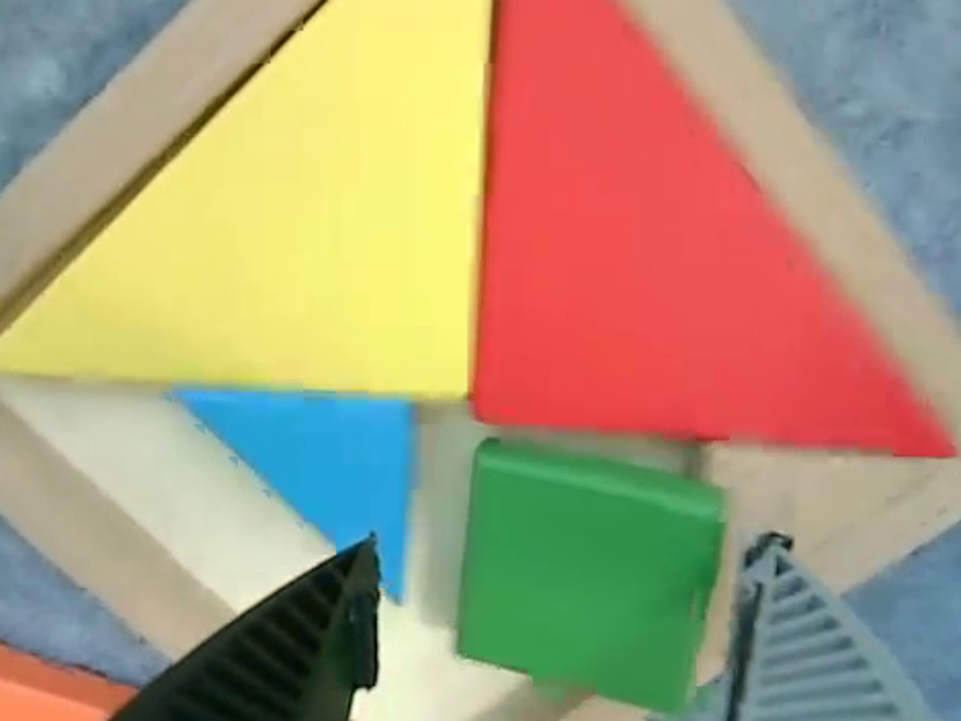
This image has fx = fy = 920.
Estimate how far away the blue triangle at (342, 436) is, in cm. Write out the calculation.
True size ~ 2.0 cm
Endpoints: (285, 499), (377, 399)
Apparent size = sqrt((377 - 285)**2 + (499 - 399)**2) = 136 px
Distance = focal length * true size / apparent size = 920 * 2.0 / 136 = 13.5 cm
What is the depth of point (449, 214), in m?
0.119
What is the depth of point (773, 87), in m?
0.115
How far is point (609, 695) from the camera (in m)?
0.137
